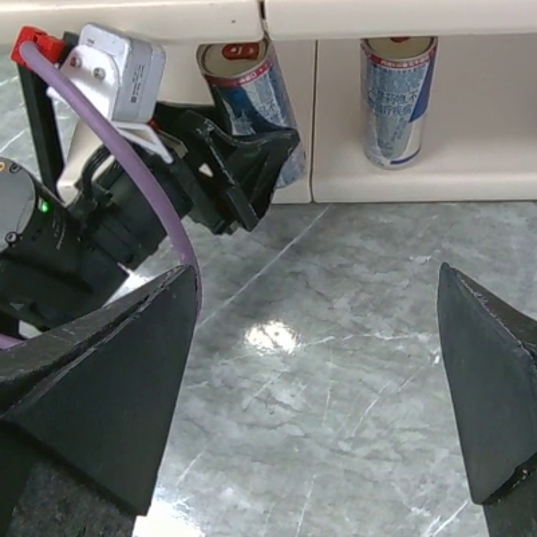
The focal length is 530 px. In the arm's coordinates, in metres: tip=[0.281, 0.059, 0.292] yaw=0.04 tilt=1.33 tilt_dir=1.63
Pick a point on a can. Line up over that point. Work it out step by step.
Can: pixel (398, 64)
Where the gripper would land: (357, 399)
Error right in the picture ~ 0.036 m
Error up in the picture ~ 0.195 m
Picture right, in the arm's axes = (cos(yaw), sin(yaw)) = (cos(0.04), sin(0.04)) = (0.999, 0.040)
Picture up, in the arm's axes = (-sin(yaw), cos(yaw)) = (-0.040, 0.999)
Move = error right * picture right + error up * picture up = 0.036 * (0.999, 0.040) + 0.195 * (-0.040, 0.999) = (0.028, 0.196) m
Target = tip + move = (0.281, 0.059) + (0.028, 0.196) = (0.309, 0.255) m
Length of the move = sqrt(0.028**2 + 0.196**2) = 0.198 m
Lined up before the move (within 0.02 m)? 0.198 >= 0.02, so no
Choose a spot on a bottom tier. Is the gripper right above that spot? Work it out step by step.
Bottom tier: pixel (500, 134)
Where the gripper would land: (357, 399)
Error right in the picture ~ 0.129 m
Error up in the picture ~ 0.218 m
Picture right, in the arm's axes = (cos(yaw), sin(yaw)) = (cos(0.04), sin(0.04)) = (0.999, 0.040)
Picture up, in the arm's axes = (-sin(yaw), cos(yaw)) = (-0.040, 0.999)
Move = error right * picture right + error up * picture up = 0.129 * (0.999, 0.040) + 0.218 * (-0.040, 0.999) = (0.120, 0.223) m
Target = tip + move = (0.281, 0.059) + (0.120, 0.223) = (0.401, 0.282) m
Length of the move = sqrt(0.120**2 + 0.223**2) = 0.253 m
Lined up (within 0.02 m)? 0.253 >= 0.02, so no
